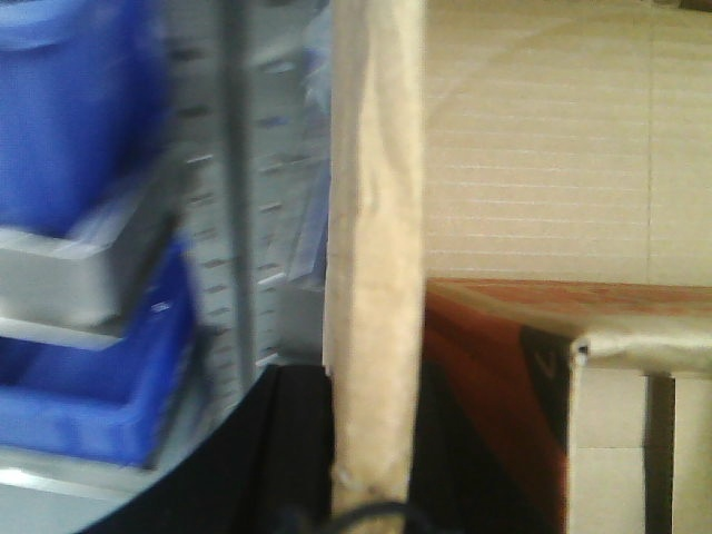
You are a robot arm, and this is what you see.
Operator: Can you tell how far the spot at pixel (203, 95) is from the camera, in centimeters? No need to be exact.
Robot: 40 centimeters
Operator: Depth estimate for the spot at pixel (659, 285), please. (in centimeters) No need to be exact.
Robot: 24 centimeters
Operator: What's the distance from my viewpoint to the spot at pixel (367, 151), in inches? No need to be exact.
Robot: 3 inches
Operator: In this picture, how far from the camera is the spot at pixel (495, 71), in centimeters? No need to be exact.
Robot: 25 centimeters
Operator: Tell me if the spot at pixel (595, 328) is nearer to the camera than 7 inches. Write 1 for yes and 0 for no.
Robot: 1
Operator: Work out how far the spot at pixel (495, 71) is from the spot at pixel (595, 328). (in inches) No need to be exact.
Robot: 7 inches
